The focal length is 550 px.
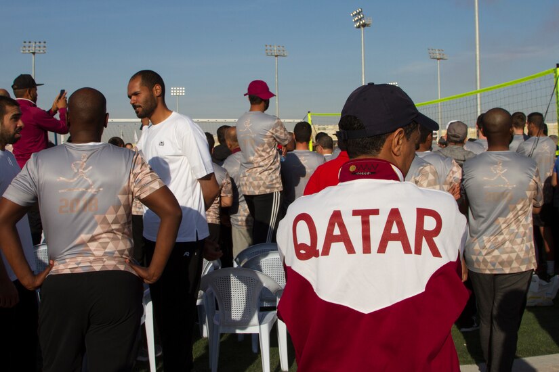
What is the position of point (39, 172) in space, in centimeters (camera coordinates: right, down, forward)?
(-133, -7, 307)

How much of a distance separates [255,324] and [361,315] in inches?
131

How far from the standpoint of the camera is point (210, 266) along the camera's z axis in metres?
5.97

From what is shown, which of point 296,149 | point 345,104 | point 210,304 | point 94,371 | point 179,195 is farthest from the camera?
point 296,149

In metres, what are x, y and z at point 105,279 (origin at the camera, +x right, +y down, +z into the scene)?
(-0.94, 0.51, 3.00)

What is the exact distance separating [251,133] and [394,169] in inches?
197

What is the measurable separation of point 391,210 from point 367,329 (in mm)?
378

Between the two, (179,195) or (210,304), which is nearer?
(179,195)

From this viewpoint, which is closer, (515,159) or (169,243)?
(169,243)

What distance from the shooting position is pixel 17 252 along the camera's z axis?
313 centimetres

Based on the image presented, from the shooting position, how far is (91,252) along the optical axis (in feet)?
9.95

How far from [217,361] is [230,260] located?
395 cm

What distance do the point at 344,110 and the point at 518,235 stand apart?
2.98 metres

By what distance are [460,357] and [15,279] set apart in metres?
4.04

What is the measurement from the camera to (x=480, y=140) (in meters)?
9.62

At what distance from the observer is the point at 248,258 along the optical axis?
18.8ft

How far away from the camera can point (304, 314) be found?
6.02 feet

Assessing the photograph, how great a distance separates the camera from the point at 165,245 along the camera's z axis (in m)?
3.27

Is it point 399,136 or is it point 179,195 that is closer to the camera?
point 399,136

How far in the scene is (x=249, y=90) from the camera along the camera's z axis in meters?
6.80

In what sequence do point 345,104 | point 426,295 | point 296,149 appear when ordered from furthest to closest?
point 296,149 → point 345,104 → point 426,295

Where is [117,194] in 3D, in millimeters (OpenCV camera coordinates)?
(-903, 47, 3090)

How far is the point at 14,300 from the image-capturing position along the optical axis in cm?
368
